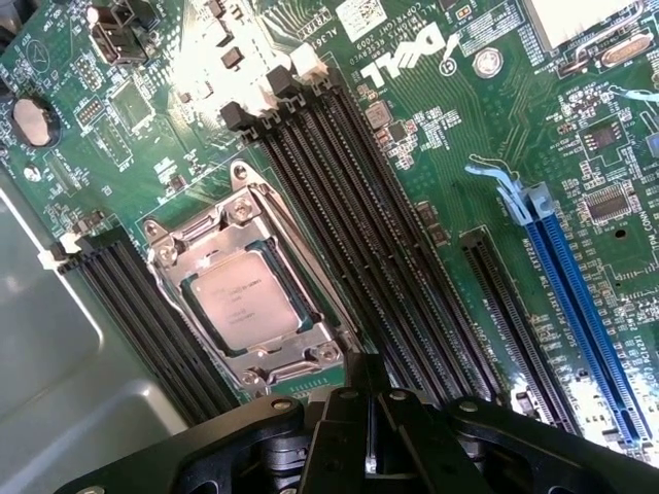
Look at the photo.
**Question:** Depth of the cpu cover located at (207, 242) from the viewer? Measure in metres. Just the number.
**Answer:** 0.167

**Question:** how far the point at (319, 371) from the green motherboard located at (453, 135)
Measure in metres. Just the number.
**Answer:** 0.109

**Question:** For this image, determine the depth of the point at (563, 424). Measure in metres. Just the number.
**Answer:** 0.145

